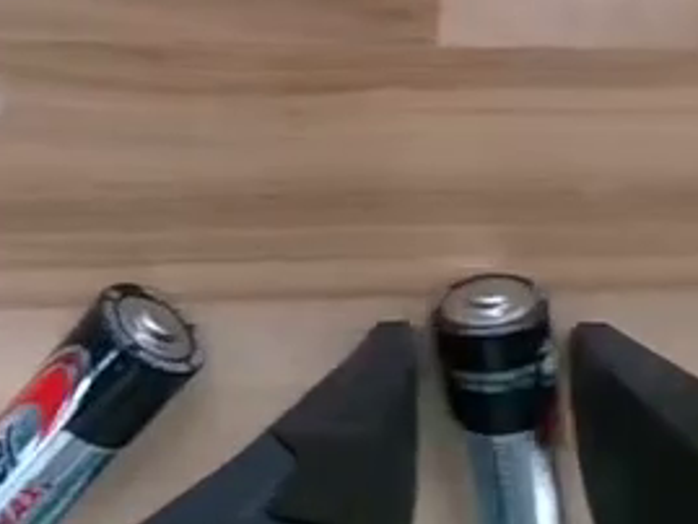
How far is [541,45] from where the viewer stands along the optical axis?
0.088 m

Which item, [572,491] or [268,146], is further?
[572,491]

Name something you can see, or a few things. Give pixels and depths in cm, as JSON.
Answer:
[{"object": "black battery", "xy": [60, 426], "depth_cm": 9.8}]

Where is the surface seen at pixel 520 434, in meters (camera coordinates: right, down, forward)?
(0.022, 0.022, 0.107)

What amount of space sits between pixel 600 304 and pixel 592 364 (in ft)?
0.038

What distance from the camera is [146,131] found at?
0.091 metres

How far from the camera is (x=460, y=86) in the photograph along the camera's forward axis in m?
0.090

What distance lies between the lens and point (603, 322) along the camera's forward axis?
104 millimetres

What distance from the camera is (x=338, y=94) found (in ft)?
0.295

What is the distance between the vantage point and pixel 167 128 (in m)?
0.091

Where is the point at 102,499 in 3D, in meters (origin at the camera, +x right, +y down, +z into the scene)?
(-0.031, 0.030, 0.113)

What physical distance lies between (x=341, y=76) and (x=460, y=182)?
0.060 ft

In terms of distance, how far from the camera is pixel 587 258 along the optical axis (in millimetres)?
99

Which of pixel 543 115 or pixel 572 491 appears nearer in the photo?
pixel 543 115

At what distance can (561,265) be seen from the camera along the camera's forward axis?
0.100m

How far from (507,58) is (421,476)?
0.057 m

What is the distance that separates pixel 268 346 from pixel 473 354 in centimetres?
2.5
